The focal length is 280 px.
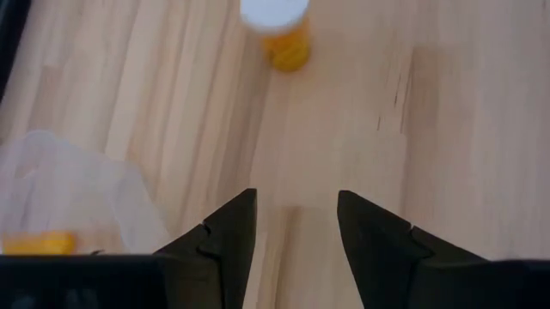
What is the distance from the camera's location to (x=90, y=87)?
0.869 feet

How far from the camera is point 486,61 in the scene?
0.21 meters

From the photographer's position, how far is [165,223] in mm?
229

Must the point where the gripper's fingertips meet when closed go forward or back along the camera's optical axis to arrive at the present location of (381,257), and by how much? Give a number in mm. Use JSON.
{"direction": "back", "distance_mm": 37}

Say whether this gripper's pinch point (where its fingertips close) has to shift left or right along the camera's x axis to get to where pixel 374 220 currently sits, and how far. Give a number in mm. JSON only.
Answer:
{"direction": "right", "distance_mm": 17}

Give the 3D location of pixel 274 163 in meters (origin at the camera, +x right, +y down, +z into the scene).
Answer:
(-0.002, 0.005, 0.223)

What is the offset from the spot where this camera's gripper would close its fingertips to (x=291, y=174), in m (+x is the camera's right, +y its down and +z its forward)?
(0.002, -0.005, 0.110)

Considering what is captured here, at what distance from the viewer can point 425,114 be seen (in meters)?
0.21

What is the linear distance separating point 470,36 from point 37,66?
40.0cm

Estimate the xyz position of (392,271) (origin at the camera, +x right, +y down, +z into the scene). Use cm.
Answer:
(2.8, 2.8, 6.7)

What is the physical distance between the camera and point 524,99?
0.20m

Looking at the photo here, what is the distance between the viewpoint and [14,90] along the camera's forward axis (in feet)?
0.92

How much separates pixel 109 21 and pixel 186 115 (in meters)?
0.14

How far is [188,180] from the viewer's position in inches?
9.15

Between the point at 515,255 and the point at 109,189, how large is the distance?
0.32 metres

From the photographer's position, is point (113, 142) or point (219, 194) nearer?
point (219, 194)

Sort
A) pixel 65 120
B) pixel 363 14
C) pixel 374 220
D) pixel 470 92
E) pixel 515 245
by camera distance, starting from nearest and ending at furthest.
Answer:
pixel 374 220 < pixel 515 245 < pixel 470 92 < pixel 363 14 < pixel 65 120

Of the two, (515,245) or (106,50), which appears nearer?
(515,245)

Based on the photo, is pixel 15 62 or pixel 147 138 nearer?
pixel 147 138

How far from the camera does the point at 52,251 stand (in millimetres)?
219

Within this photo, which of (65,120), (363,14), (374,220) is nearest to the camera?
(374,220)

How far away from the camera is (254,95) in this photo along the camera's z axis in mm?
235

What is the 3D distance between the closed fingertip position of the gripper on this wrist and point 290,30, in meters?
0.12

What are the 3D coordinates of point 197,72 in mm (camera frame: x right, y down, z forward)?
(-71, -76, 248)

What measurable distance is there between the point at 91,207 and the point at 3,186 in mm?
99

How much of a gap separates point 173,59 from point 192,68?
0.02 m

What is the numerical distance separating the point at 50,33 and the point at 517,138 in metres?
0.43
